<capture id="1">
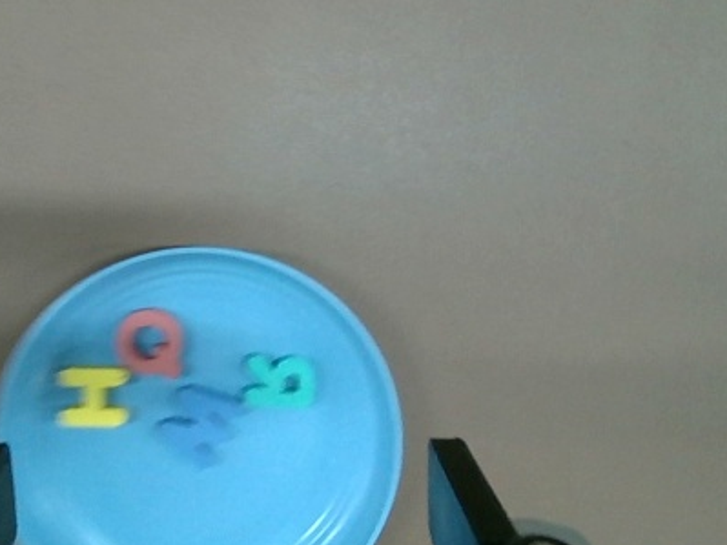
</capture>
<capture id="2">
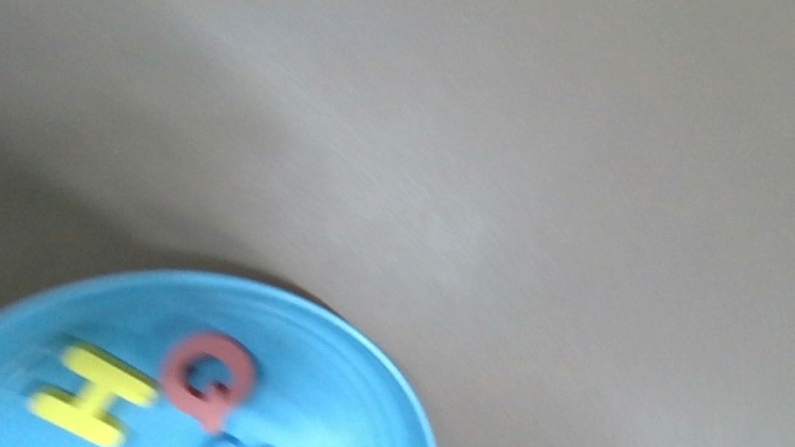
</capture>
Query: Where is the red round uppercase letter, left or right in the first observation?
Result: left
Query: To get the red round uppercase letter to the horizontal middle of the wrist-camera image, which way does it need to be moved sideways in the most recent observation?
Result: right
